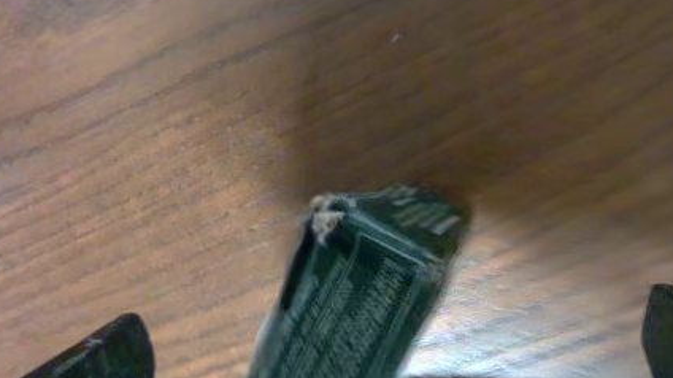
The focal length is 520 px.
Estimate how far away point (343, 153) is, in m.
0.157
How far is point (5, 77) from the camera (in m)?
0.183
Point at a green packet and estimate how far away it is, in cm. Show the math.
Position in the image: (380, 240)
Endpoints: (279, 299), (407, 352)
Span in the image = √((407 − 279)² + (352 − 299)²) = 139 px
Actual span ≈ 2.6 cm
Distance from the camera = focal length × actual span / span in the image = 520 × 2.6 / 139 = 9.7 cm
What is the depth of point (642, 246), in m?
0.140
